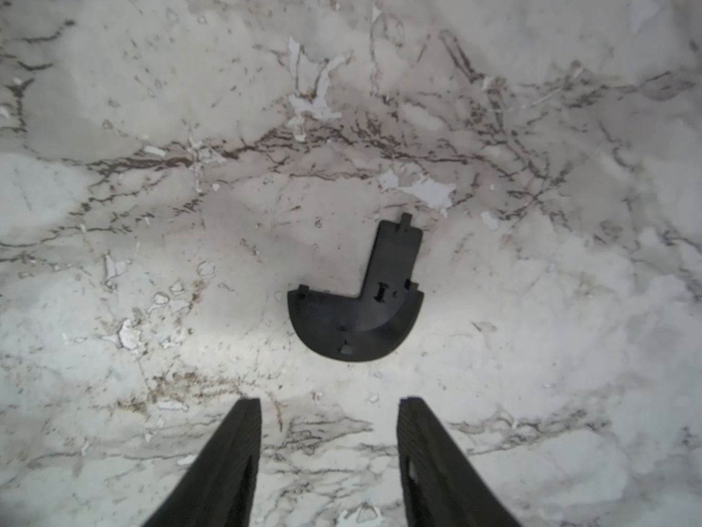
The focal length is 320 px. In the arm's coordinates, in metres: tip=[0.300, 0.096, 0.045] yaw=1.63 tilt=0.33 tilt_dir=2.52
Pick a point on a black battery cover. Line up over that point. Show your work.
Black battery cover: at (356, 314)
Spot straight below the gripper: (303, 349)
Gap right in the picture ~ 0.021 m
Gap up in the picture ~ 0.014 m
Picture right, in the arm's axes = (cos(yaw), sin(yaw)) = (cos(1.63), sin(1.63)) = (-0.059, 0.998)
Picture up, in the arm's axes = (-sin(yaw), cos(yaw)) = (-0.998, -0.059)
Move = gap right * picture right + gap up * picture up = 0.021 * (-0.059, 0.998) + 0.014 * (-0.998, -0.059) = (-0.015, 0.020) m
New position = tip + move = (0.300, 0.096) + (-0.015, 0.020) = (0.285, 0.116) m
Length of the move = sqrt((-0.015)**2 + 0.020**2) = 0.025 m
Lined up already (within 0.02 m)? 0.025 >= 0.02, so no
